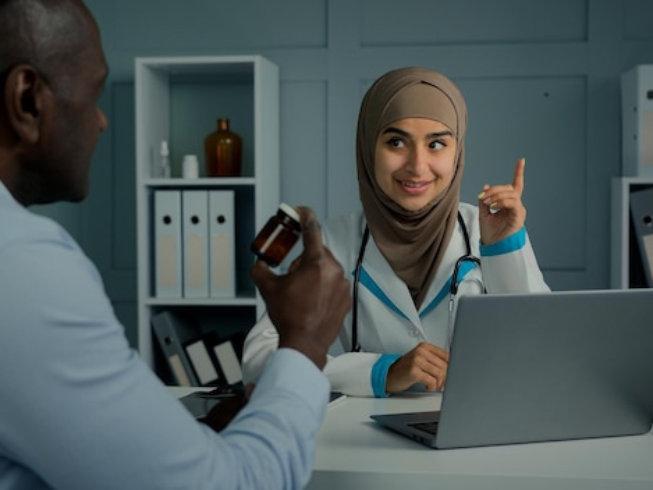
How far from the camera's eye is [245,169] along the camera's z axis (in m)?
3.76

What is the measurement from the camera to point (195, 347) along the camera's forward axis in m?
3.50

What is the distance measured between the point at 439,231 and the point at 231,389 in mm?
725

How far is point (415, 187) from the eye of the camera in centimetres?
227

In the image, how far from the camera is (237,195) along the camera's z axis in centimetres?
379

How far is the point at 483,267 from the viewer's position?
218 cm

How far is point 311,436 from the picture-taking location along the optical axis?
995mm

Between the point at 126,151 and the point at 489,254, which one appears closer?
the point at 489,254

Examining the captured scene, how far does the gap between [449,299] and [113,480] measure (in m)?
1.46

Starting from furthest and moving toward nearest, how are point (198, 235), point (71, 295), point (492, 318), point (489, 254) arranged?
point (198, 235) → point (489, 254) → point (492, 318) → point (71, 295)

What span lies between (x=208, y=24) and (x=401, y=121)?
1724 millimetres

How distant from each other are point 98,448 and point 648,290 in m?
0.89

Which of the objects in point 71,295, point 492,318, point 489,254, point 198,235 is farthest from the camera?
point 198,235

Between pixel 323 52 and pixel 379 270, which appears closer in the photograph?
pixel 379 270

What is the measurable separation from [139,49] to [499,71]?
4.54 ft

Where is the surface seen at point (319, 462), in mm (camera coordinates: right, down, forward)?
(-9, 290, 1308)

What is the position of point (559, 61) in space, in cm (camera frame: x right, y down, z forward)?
(86, -67, 364)

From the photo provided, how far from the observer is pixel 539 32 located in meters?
3.65

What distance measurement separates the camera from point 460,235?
7.61 feet

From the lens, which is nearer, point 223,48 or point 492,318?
point 492,318

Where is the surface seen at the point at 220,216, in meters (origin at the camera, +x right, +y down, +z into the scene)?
(-0.37, -0.10, 3.43)

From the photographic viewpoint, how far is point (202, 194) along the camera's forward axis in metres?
3.43

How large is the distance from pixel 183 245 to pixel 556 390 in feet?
7.31
